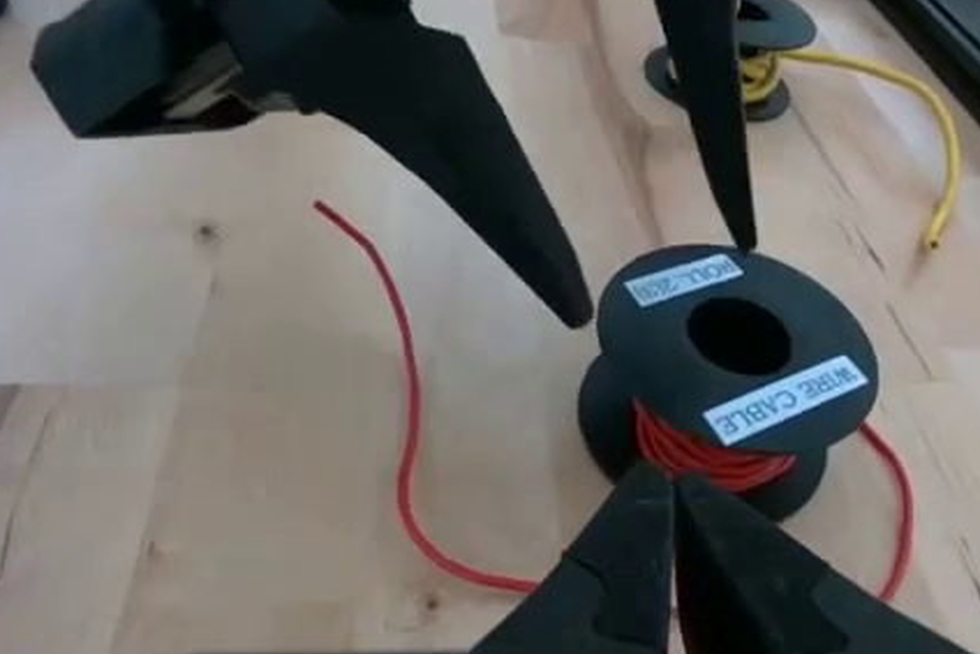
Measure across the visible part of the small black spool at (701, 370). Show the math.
Real span ≈ 6.1 cm
Endpoints: (603, 347), (870, 410)
Apparent span = √((870 − 603)² + (410 − 347)²) = 274 px
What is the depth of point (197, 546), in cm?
15.4
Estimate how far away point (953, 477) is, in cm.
20.3
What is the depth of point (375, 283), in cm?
21.5
